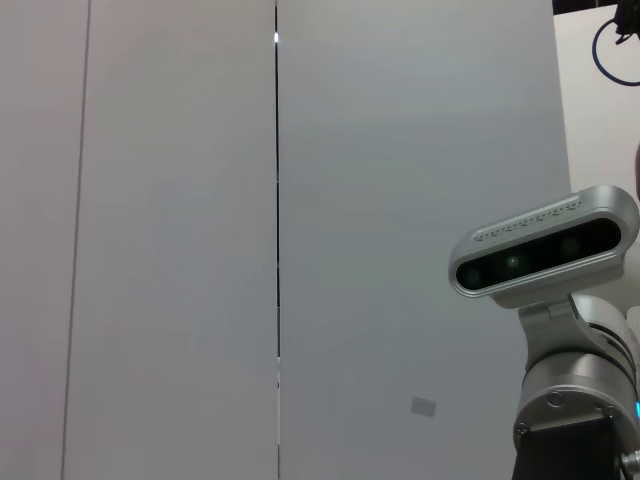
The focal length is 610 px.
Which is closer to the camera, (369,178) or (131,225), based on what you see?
(131,225)

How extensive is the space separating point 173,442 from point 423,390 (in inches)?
13.55

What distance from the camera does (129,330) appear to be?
58.9cm

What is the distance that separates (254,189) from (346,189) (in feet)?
0.457

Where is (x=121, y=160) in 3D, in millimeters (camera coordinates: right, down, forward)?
(-189, -81, 604)

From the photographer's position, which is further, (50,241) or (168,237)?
(168,237)

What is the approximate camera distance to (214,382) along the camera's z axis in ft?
2.383

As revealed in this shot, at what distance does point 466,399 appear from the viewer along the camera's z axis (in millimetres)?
798

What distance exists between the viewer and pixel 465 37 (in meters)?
0.894

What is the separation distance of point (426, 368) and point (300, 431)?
0.658 feet

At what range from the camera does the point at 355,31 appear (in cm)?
96.5

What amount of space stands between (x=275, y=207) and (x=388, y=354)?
0.288 m

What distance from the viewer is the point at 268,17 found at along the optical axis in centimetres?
100.5

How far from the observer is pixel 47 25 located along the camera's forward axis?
52.8 centimetres

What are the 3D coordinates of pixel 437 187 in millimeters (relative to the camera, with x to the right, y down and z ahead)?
(176, -79, 866)

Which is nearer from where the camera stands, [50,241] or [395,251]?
[50,241]

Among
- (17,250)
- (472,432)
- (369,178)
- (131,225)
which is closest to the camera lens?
(17,250)

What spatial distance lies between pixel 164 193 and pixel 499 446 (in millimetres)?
516

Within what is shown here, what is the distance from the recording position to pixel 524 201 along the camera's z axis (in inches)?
32.22

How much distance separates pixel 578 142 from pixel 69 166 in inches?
65.13

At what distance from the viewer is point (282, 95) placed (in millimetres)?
988

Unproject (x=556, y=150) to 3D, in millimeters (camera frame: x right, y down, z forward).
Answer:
(323, -123, 817)

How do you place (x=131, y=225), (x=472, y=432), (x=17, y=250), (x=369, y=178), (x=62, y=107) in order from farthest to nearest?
(x=369, y=178)
(x=472, y=432)
(x=131, y=225)
(x=62, y=107)
(x=17, y=250)
